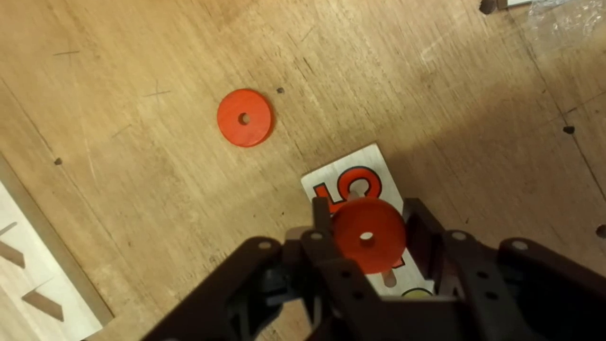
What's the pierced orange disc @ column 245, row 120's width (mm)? ~36 mm
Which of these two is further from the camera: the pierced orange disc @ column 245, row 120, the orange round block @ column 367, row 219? The pierced orange disc
